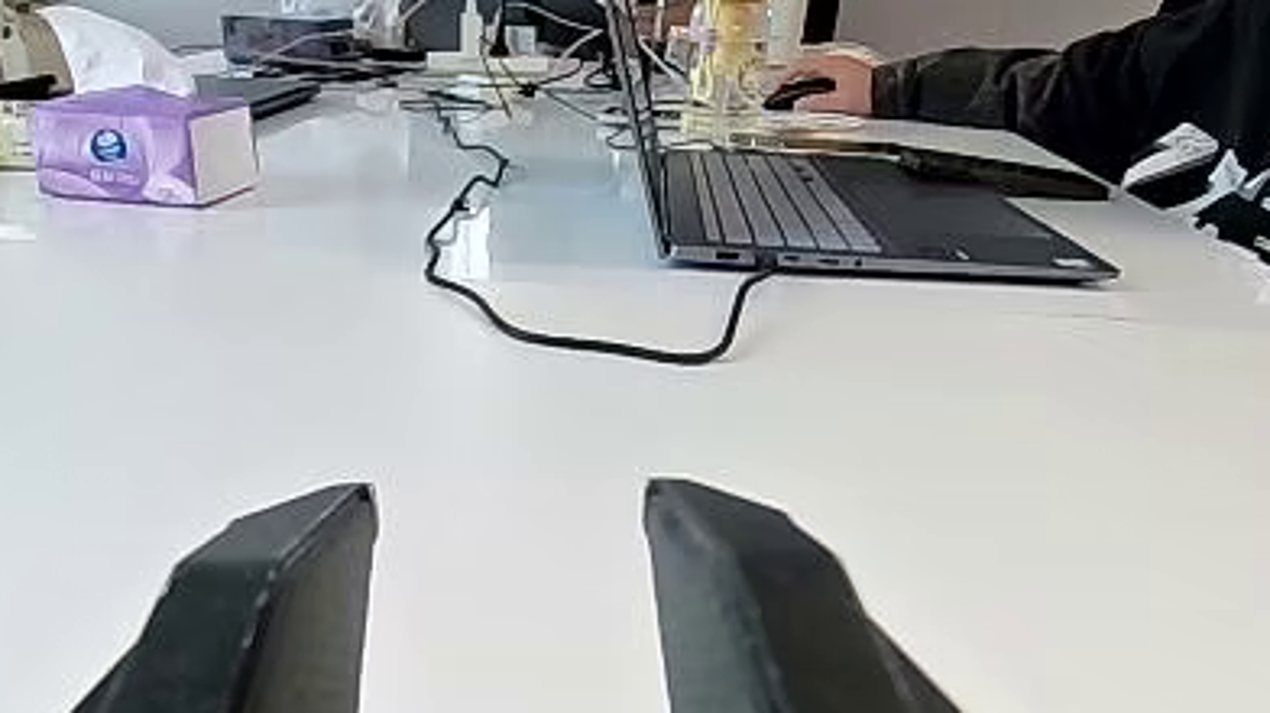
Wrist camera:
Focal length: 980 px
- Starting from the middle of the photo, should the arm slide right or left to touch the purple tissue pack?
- Left
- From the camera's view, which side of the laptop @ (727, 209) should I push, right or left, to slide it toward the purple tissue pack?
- Right
